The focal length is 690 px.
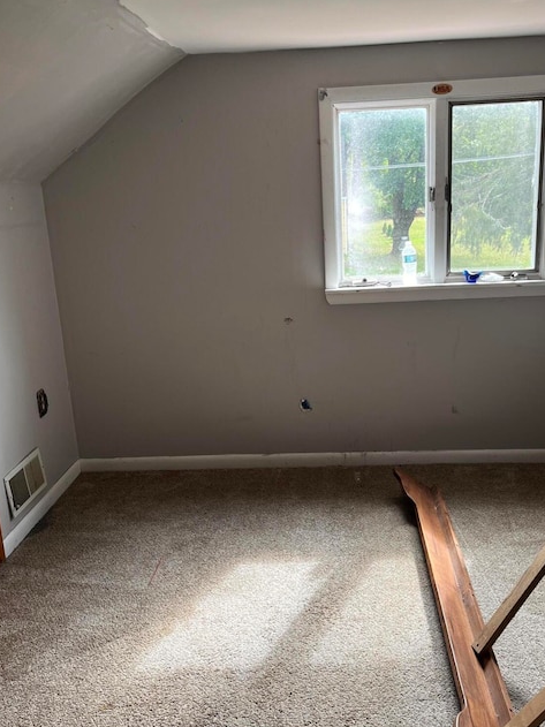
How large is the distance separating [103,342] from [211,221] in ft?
2.72

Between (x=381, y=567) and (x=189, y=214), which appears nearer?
(x=381, y=567)

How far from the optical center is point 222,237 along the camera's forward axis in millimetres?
3405

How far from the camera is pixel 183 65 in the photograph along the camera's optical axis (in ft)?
10.6

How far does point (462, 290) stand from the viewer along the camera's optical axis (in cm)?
329

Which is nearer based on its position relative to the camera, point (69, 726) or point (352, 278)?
point (69, 726)

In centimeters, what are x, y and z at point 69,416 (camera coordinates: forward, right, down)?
(366, -105, 28)

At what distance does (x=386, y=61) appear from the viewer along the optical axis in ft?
10.4

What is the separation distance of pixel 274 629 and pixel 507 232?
214 cm

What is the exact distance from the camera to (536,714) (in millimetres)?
1536

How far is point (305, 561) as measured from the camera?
271 centimetres

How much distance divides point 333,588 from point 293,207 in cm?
178

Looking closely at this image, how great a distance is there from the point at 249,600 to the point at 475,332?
173cm

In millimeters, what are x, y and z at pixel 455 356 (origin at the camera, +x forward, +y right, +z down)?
(3417, 911, -34)

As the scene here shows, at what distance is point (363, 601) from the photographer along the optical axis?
241 centimetres

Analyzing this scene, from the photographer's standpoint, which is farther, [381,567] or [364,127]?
[364,127]

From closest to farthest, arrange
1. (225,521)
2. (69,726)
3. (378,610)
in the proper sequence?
(69,726)
(378,610)
(225,521)

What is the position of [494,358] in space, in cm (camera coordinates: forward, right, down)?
(340, 110, -2)

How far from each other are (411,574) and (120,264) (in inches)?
79.6

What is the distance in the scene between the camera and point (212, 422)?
3.63 metres

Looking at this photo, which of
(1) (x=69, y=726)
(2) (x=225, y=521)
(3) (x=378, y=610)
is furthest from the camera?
(2) (x=225, y=521)

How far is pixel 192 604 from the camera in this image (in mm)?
2475

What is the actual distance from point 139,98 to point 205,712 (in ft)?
8.59
